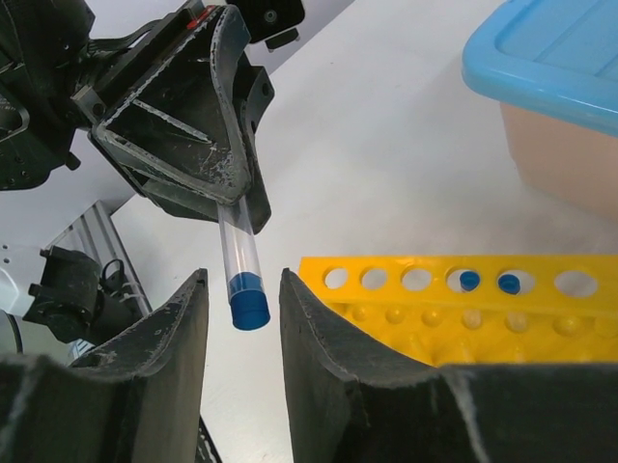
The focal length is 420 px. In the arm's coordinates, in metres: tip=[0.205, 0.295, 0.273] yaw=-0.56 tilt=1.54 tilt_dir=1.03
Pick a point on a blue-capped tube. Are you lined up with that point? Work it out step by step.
Blue-capped tube: at (243, 277)
Spot straight below the gripper: (244, 278)
Error right in the image: about 0.004 m
Error up in the image: about -0.005 m
Image right, in the arm's axes = (cos(yaw), sin(yaw)) = (cos(-0.56), sin(-0.56)) = (0.847, -0.531)
Image up, in the arm's axes = (-sin(yaw), cos(yaw)) = (0.531, 0.847)
Move = error right * image right + error up * image up = 0.004 * (0.847, -0.531) + (-0.005) * (0.531, 0.847) = (0.001, -0.006) m
Goal = tip + move = (0.205, 0.295) + (0.001, -0.006) = (0.206, 0.289) m
Distance to move = sqrt(0.001^2 + (-0.006)^2) = 0.006 m
Lined up (within 0.02 m)? 0.006 < 0.02, so yes
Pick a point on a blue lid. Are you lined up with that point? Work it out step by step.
Blue lid: at (559, 53)
Spot straight below the gripper: (244, 278)
Error right in the image: about 0.178 m
Error up in the image: about 0.193 m
Image right, in the arm's axes = (cos(yaw), sin(yaw)) = (cos(-0.56), sin(-0.56)) = (0.847, -0.531)
Image up, in the arm's axes = (-sin(yaw), cos(yaw)) = (0.531, 0.847)
Move = error right * image right + error up * image up = 0.178 * (0.847, -0.531) + 0.193 * (0.531, 0.847) = (0.253, 0.069) m
Goal = tip + move = (0.205, 0.295) + (0.253, 0.069) = (0.458, 0.364) m
Distance to move = sqrt(0.253^2 + 0.069^2) = 0.262 m
Lined up (within 0.02 m)? 0.262 >= 0.02, so no
